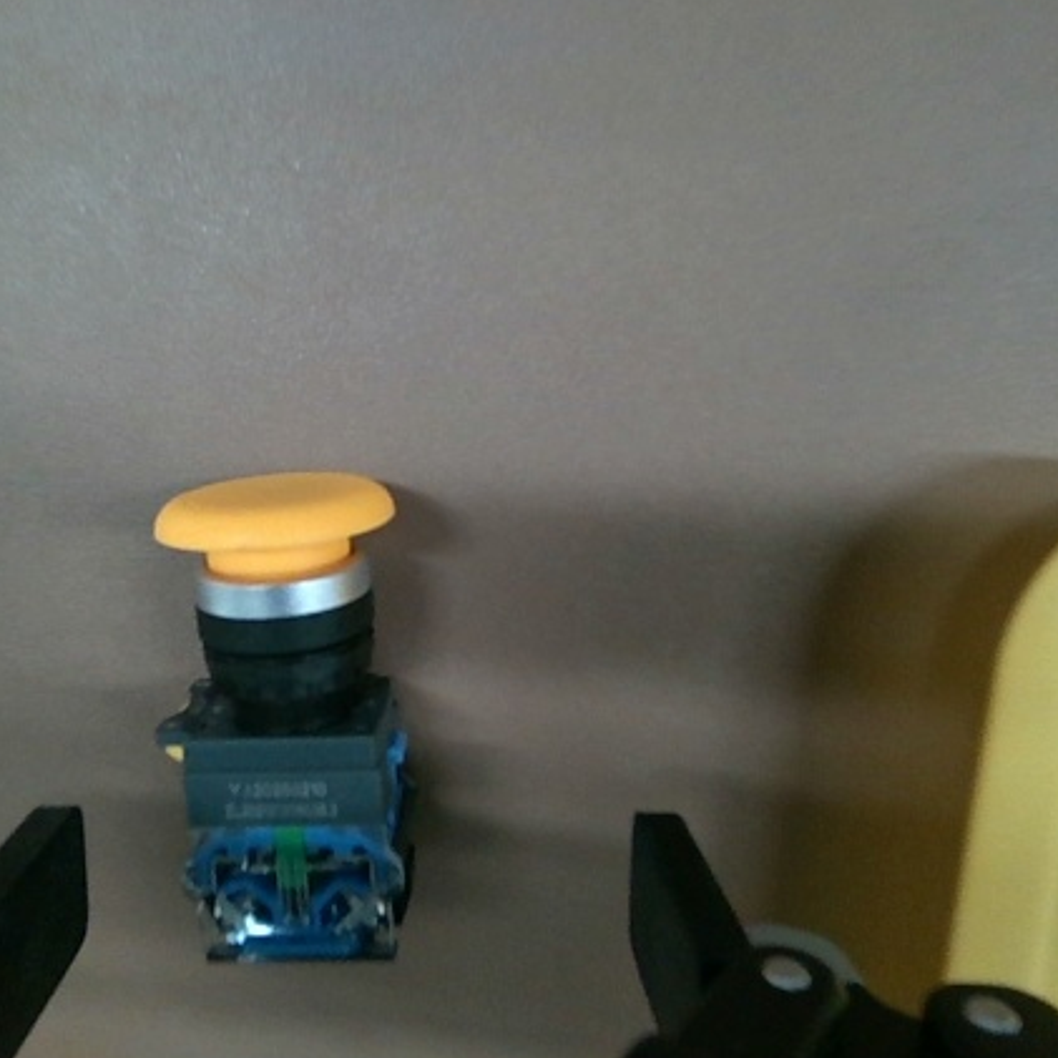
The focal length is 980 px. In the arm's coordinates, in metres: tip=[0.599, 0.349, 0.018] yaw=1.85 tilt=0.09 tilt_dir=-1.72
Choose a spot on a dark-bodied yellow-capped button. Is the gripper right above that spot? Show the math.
Dark-bodied yellow-capped button: pixel (282, 709)
Spot straight below the gripper: (369, 840)
Offset right in the image ≈ -0.013 m
Offset up in the image ≈ 0.024 m
Image right, in the arm's axes = (cos(yaw), sin(yaw)) = (cos(1.85), sin(1.85)) = (-0.276, 0.961)
Image up, in the arm's axes = (-sin(yaw), cos(yaw)) = (-0.961, -0.276)
Move = offset right × image right + offset up × image up = -0.013 × (-0.276, 0.961) + 0.024 × (-0.961, -0.276) = (-0.019, -0.019) m
Goal = tip + move = (0.599, 0.349) + (-0.019, -0.019) = (0.580, 0.330) m
Distance to move = √((-0.019)² + (-0.019)²) = 0.027 m
Lined up (within 0.02 m)? 0.027 ≥ 0.02, so no
